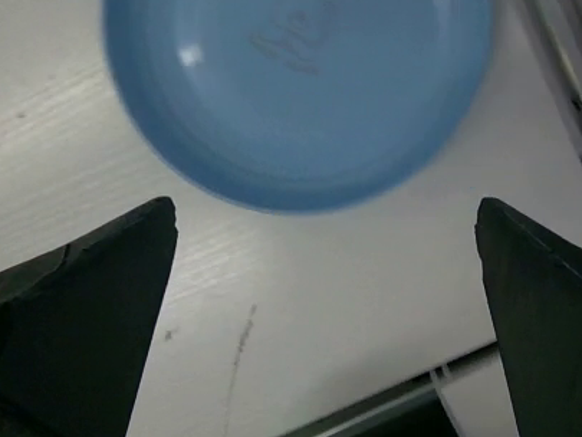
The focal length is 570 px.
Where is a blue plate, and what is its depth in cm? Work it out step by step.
Position in the image: (298, 10)
Endpoints: (104, 17), (490, 17)
Size in pixels = 490 - 104 = 386 px
Real size ≈ 20.0 cm
Distance = focal length × real size / size in pixels = 570 × 20.0 / 386 = 29.5 cm
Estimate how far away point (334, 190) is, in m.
0.317
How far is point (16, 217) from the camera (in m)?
0.330
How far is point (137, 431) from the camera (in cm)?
35.5
